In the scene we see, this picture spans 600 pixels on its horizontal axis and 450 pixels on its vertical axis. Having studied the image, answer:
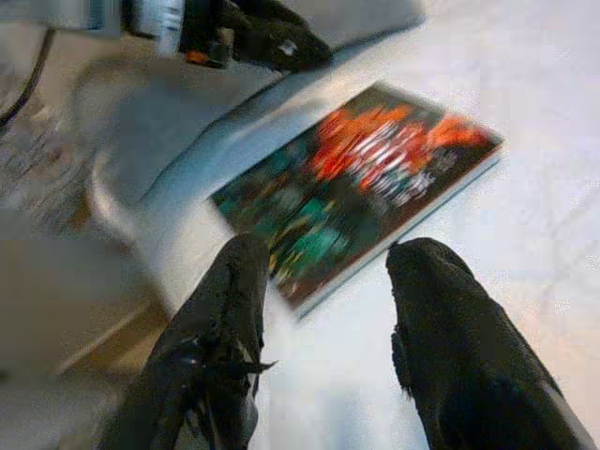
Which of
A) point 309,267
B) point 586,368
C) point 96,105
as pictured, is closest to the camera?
point 586,368

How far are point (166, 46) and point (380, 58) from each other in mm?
245

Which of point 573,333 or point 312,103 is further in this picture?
point 312,103

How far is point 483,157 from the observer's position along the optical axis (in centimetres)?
27.6

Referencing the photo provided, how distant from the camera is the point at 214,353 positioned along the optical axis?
6.4 cm

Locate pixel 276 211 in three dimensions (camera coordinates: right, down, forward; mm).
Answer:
(-18, -8, 296)

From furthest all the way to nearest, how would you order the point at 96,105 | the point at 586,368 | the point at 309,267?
1. the point at 96,105
2. the point at 309,267
3. the point at 586,368

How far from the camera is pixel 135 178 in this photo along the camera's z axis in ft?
1.20

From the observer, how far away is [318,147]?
328 millimetres

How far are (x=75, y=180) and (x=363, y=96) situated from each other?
329 mm

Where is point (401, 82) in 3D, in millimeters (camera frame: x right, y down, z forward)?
(99, -133, 362)

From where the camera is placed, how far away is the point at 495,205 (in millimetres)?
256

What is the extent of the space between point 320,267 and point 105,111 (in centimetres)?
23.2

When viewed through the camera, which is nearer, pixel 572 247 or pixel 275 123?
pixel 572 247

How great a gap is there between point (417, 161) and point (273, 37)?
141mm

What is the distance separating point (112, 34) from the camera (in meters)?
0.23

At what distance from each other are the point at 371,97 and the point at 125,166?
242 mm

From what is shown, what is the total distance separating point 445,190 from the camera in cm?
26.6

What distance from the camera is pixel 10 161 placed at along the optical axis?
1.298 feet

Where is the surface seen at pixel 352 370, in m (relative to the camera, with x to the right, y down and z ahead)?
(0.031, 0.086, 0.217)

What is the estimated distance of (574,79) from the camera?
12.42 inches

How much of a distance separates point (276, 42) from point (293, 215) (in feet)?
0.42

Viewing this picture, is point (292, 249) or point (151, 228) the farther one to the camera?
point (151, 228)
